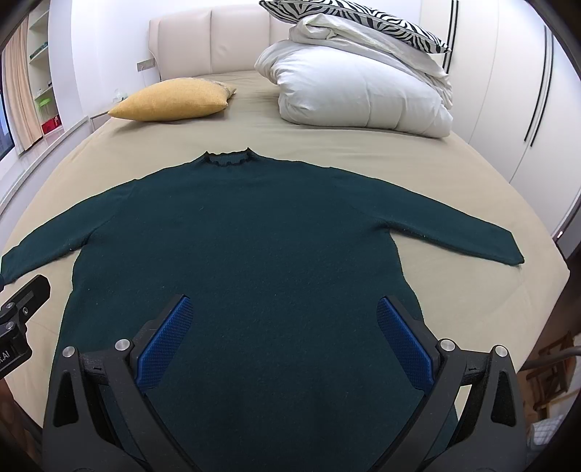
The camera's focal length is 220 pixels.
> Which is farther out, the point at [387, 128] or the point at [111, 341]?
point at [387, 128]
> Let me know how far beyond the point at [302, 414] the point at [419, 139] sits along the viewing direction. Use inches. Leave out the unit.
16.5
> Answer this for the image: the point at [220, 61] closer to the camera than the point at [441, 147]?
no
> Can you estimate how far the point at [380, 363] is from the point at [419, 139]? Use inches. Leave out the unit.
26.0
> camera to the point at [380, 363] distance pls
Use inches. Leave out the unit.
7.0
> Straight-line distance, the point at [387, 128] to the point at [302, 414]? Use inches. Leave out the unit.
27.1
